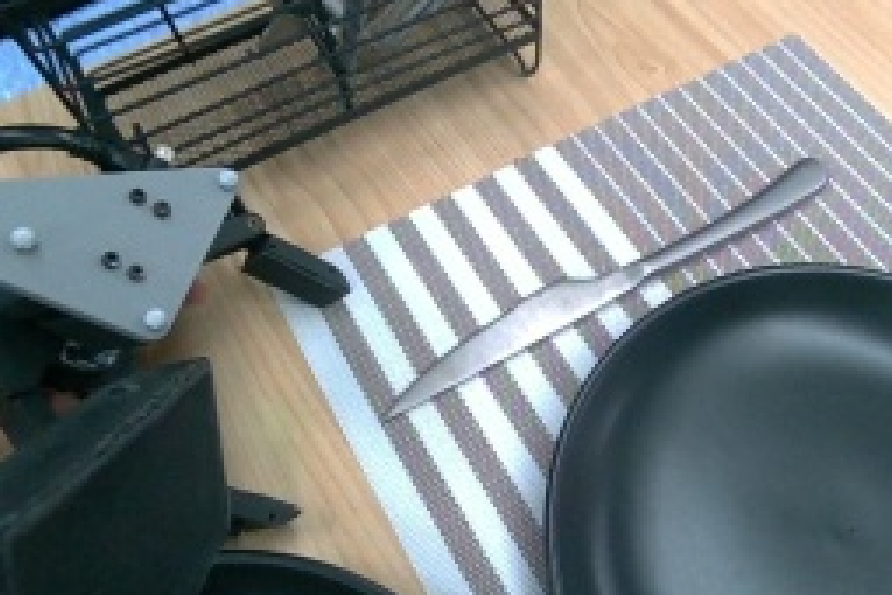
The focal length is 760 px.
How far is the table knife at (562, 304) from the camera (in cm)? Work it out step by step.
Physical size ≈ 22.1 cm
Edges: (403, 389), (824, 167)
Apparent size = √((824 − 403)² + (389 − 167)²) = 476 px
Depth = focal length × physical size ÷ apparent size = 760 × 22.1 ÷ 476 = 35.3 cm
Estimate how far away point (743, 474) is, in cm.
28.7
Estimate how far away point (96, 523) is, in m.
0.063
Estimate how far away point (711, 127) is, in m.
0.375
